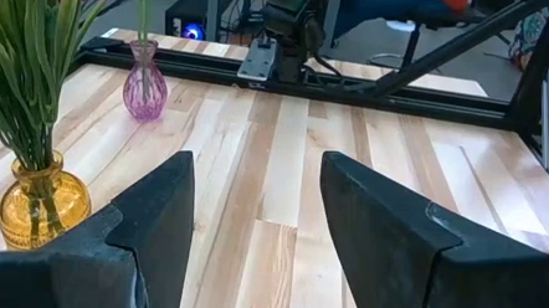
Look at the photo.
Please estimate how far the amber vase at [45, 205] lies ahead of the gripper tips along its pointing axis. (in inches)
approx. 5.8 inches
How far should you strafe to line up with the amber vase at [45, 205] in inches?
5.4 inches to the left
